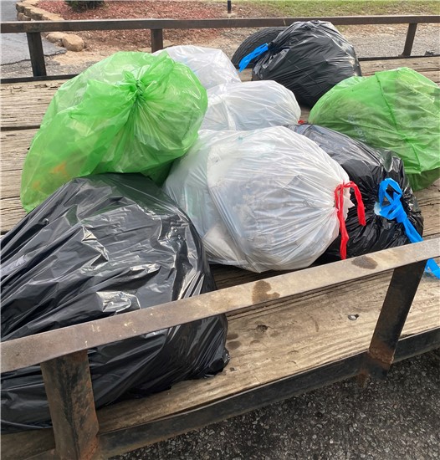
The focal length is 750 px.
est. length of the green trash bag at (115,122) (metres) ... 0.59
viewer distance to the red plastic drawstring tie at (341,213) (metres) ... 2.21
point-to-point distance the green trash bag at (115,122)–the black trash bag at (368,185) (metres) ... 0.80
